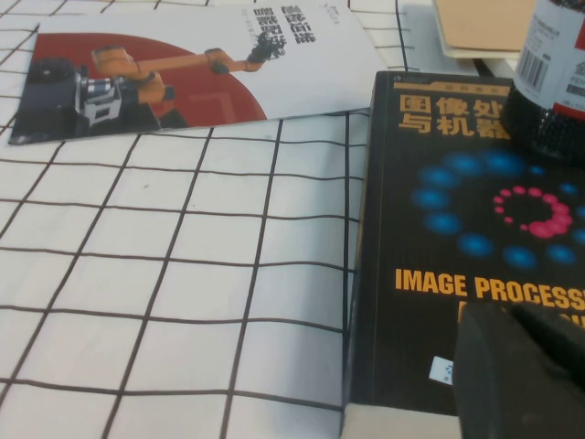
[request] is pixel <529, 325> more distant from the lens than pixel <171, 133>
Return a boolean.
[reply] false
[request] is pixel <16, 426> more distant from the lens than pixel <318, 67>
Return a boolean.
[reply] false
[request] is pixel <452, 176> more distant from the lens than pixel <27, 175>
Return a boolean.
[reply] false
